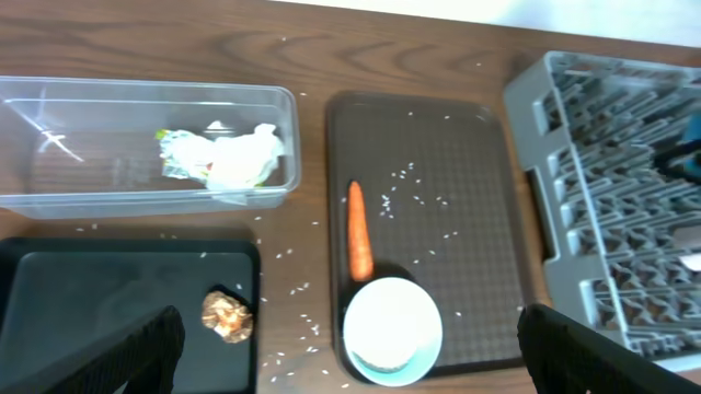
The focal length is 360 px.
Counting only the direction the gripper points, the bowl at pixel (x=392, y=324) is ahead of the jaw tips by 26.0 centimetres.
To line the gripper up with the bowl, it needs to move 5.0 centimetres to the right.
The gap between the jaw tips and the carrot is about 37.1 centimetres.
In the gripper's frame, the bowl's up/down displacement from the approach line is 26.8 centimetres down.
